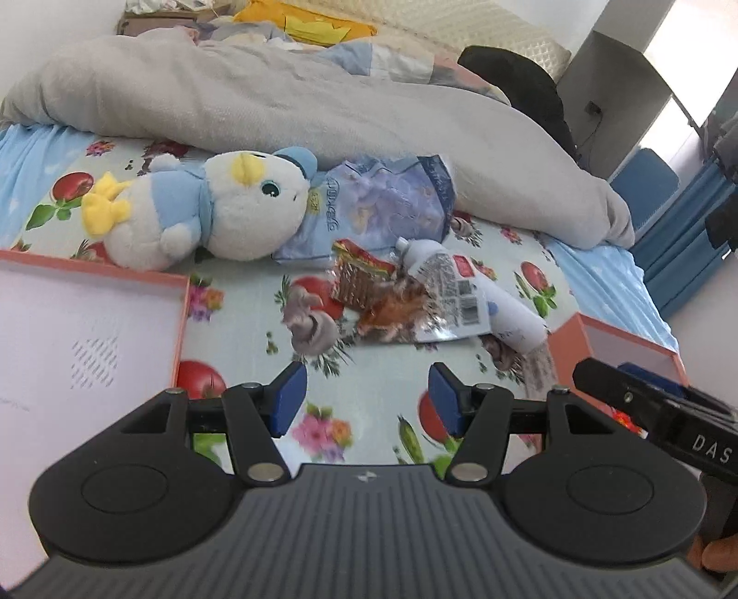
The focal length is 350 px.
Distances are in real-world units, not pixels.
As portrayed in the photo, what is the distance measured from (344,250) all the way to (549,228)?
0.505m

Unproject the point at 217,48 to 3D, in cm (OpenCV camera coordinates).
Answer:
(-29.2, -46.4, 49.8)

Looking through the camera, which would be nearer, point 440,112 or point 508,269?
point 508,269

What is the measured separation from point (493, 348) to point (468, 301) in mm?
84

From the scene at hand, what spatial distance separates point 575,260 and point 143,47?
99.8cm

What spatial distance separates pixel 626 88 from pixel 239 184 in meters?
2.291

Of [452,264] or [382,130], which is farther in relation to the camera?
[382,130]

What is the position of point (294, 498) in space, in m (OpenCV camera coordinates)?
(-0.013, 0.037, 0.052)

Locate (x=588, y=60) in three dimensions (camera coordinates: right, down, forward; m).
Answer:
(1.314, -1.363, 1.389)

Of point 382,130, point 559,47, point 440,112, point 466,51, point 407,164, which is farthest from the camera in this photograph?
point 559,47

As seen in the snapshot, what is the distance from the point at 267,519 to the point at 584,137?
7.927ft

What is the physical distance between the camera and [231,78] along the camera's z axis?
1.538ft

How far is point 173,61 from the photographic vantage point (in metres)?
0.419

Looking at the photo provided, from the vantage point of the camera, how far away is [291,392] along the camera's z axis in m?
0.111

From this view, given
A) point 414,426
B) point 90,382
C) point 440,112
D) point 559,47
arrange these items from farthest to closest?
point 559,47
point 440,112
point 414,426
point 90,382

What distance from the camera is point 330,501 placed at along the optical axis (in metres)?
0.052

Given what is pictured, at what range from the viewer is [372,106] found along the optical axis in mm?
600

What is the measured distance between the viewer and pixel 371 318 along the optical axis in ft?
1.185

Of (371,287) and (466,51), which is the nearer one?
(371,287)

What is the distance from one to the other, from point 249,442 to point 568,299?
0.653 meters

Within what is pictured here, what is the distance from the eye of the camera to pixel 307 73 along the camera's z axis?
23.96 inches

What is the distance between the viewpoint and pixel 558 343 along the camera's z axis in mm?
376

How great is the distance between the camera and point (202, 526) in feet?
0.136
